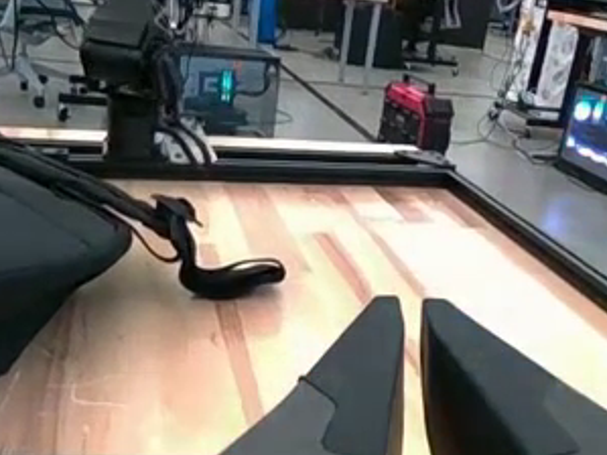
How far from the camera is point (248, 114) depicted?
11.141 ft

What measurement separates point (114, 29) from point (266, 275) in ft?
0.994

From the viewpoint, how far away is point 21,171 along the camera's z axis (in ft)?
1.445

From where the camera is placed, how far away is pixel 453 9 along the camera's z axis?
5175mm

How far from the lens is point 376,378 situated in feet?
0.245

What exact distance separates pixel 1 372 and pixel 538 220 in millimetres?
3060

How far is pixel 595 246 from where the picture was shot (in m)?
2.883

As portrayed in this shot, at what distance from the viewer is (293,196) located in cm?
70.7

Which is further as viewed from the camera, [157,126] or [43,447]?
[157,126]

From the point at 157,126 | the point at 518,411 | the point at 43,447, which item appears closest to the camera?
the point at 518,411

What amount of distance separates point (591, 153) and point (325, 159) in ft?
11.427

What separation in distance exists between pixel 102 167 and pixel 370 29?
476.3 cm

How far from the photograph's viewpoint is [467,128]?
4717 millimetres

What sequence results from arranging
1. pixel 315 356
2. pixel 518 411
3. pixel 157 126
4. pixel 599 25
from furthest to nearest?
pixel 599 25, pixel 157 126, pixel 315 356, pixel 518 411

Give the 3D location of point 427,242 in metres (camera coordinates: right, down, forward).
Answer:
(0.120, 0.015, 0.629)

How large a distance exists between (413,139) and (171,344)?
3.317 meters

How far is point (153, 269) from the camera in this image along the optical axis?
0.512 metres

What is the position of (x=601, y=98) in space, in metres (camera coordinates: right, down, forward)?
(1.767, -0.762, 3.755)

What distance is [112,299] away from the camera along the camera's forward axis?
462 mm

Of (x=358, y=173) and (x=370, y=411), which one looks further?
(x=358, y=173)

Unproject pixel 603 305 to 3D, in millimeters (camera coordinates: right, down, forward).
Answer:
(249, 65, 528)
